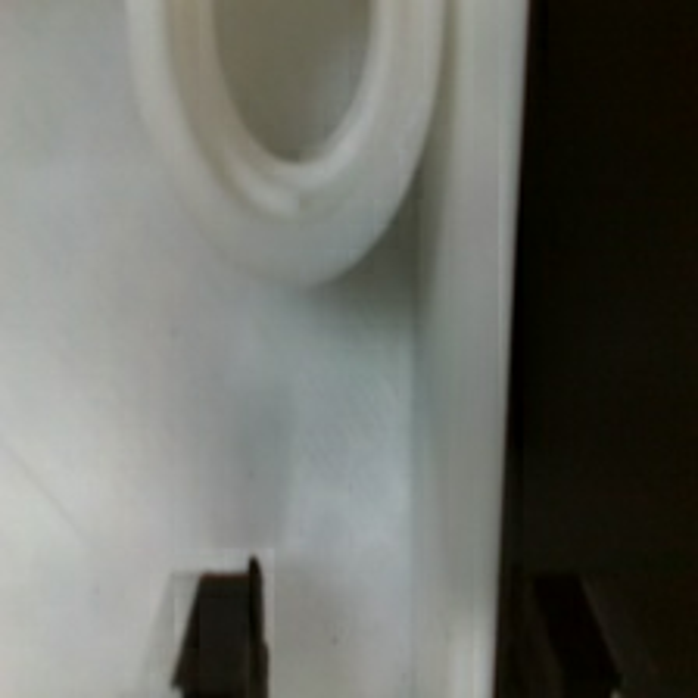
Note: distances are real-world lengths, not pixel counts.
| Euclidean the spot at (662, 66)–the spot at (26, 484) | 4.8 in |
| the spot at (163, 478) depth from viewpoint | 3.7 in |
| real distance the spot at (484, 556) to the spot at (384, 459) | 0.9 in |
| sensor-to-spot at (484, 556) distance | 3.9 in |
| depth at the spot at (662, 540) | 4.1 in |
